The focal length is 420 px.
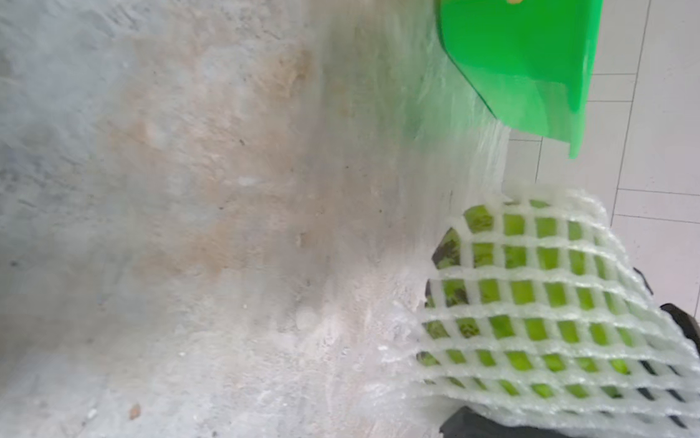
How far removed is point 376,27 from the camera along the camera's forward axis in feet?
0.700

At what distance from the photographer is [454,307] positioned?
0.392 ft

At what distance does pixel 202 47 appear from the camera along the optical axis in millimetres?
125

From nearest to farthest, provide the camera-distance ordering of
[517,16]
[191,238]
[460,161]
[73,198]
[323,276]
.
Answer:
[73,198] < [191,238] < [323,276] < [517,16] < [460,161]

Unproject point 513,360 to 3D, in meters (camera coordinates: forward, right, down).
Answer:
(0.114, 0.048, 0.039)

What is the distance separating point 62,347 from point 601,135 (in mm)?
698

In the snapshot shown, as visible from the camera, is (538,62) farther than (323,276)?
Yes

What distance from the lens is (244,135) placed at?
5.54 inches

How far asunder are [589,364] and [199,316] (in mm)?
116

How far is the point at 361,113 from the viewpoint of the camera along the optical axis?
208mm

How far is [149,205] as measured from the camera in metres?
0.113

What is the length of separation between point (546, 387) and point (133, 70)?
5.22 inches

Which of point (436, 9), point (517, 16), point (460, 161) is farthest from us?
point (460, 161)

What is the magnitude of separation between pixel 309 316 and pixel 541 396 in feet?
0.338

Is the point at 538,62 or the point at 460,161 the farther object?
the point at 460,161

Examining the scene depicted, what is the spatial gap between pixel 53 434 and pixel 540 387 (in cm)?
12.3

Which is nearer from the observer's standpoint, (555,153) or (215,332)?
(215,332)

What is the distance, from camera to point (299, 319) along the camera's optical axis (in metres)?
0.178

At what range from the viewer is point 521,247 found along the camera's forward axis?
117 mm

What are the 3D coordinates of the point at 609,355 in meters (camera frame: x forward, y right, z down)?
(0.109, 0.074, 0.036)

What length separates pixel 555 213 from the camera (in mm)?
122

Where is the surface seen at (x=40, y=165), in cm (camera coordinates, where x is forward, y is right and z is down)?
(9.2, -6.1, -0.9)

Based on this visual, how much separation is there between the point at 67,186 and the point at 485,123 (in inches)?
16.99
